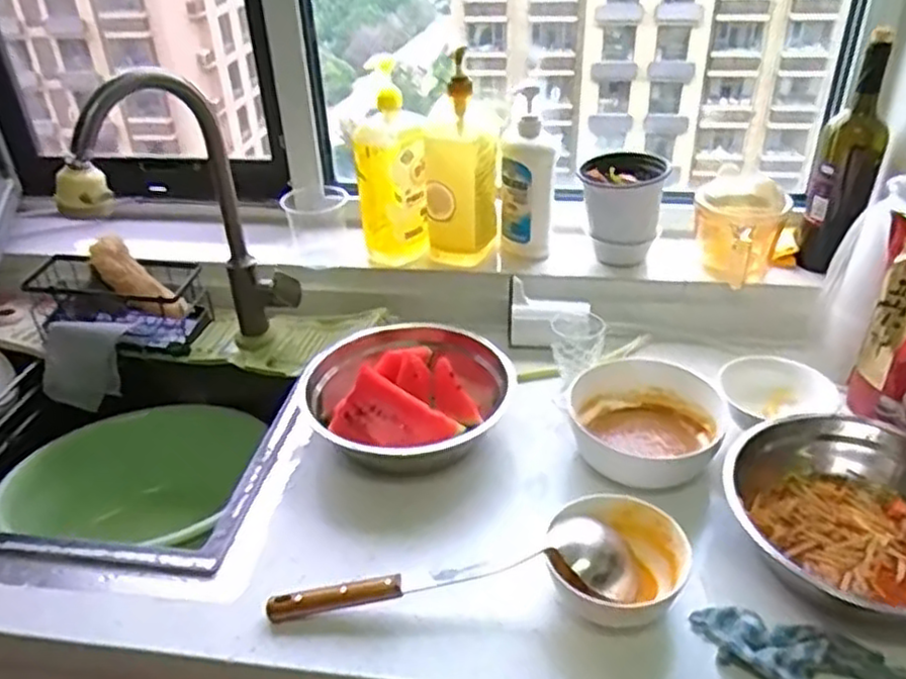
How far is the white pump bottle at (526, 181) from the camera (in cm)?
106.3
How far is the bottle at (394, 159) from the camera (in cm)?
106.0
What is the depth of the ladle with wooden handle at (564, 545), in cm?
69.4
